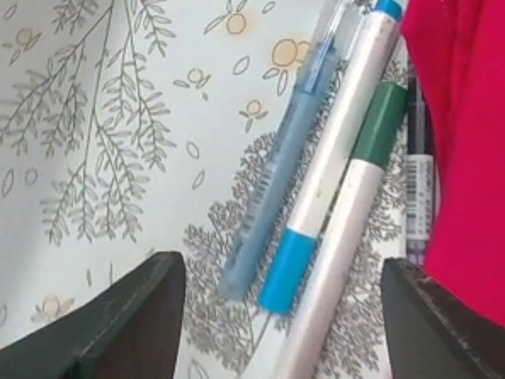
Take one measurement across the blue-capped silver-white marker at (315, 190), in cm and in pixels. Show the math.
True size: about 12.2 cm
Edges: (269, 310), (391, 0)
Size in pixels = sqrt((391 - 269)^2 + (310 - 0)^2) = 333 px
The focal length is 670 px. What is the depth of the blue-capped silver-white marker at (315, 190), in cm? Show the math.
Depth = focal length * true size / size in pixels = 670 * 12.2 / 333 = 24.5 cm
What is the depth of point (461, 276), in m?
0.22
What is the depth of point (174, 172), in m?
0.27
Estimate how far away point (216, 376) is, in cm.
25.3
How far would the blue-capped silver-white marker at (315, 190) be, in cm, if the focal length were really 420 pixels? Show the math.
Depth = focal length * true size / size in pixels = 420 * 12.2 / 333 = 15.4 cm
